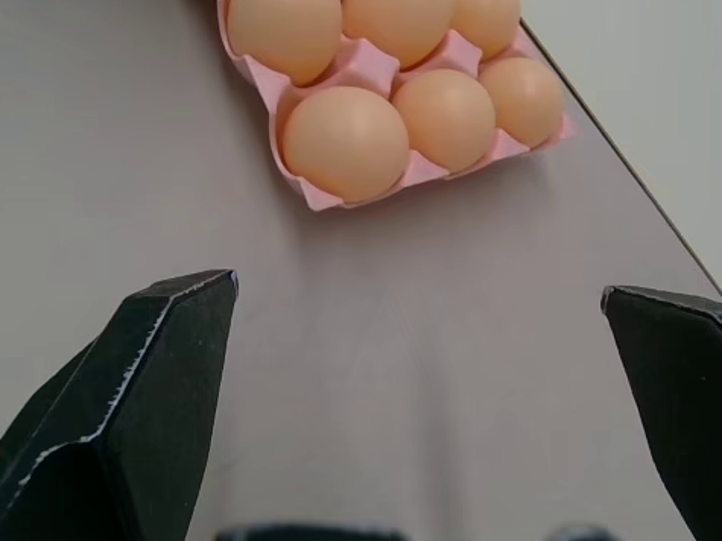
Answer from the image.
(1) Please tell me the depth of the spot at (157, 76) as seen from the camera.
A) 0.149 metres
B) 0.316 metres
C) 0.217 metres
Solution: C
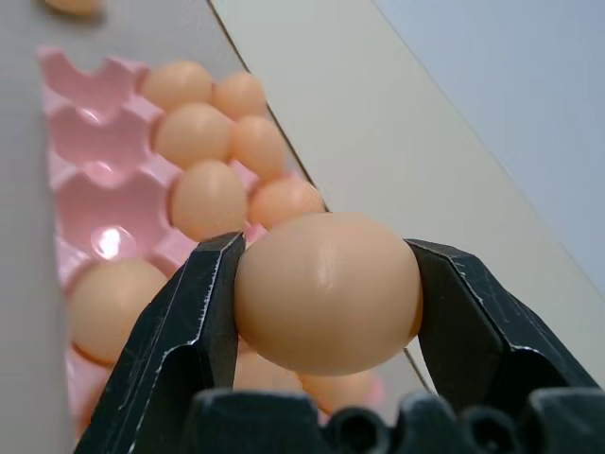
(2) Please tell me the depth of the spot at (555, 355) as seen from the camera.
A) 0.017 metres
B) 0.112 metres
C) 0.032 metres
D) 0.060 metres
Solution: D
